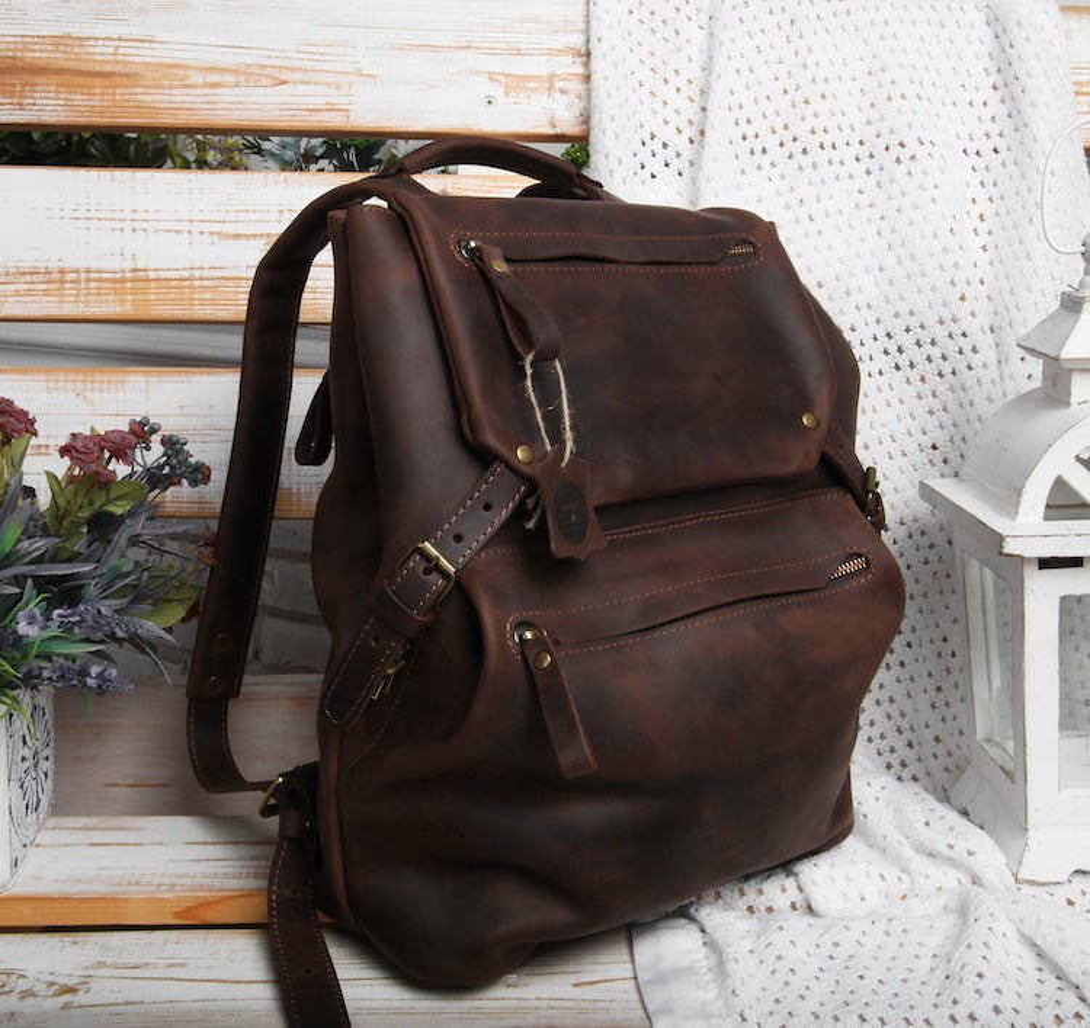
| the padded back strap at (273, 418) range from camera (inches) | 42.1 |
| viewer distance to the leather flap at (625, 342) (inches) | 37.6 |
| farther target (the leather tag at (568, 506), the point at (173, 242)) | point at (173, 242) |
| estimated depth of the point at (656, 548) (inches) | 37.0 |
| camera depth of the front zippered pocket at (677, 624) (inches) | 36.3 |
| camera-to-point at (454, 278) distance (inches) | 36.2 |
| true distance the front zippered pocket at (677, 624) to the leather flap at (625, 342) (inches) | 5.7 |
